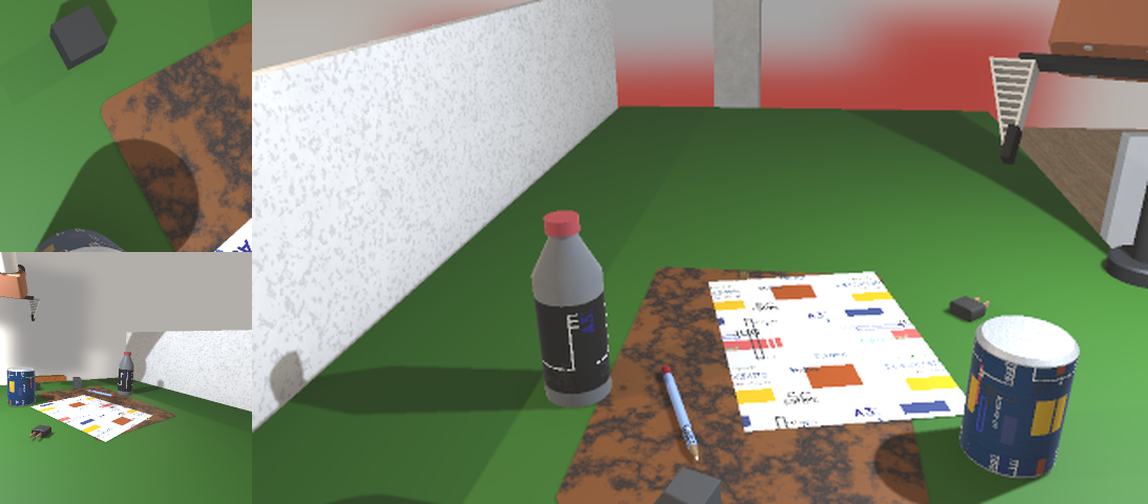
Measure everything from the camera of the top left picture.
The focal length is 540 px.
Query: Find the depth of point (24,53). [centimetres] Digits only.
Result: 39.2
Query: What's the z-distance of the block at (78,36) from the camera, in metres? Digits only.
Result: 0.371
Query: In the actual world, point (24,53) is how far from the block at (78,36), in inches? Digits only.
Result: 1.9
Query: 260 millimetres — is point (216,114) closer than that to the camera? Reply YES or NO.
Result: NO
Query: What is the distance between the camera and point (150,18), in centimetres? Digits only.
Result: 41.1
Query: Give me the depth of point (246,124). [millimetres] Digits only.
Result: 415
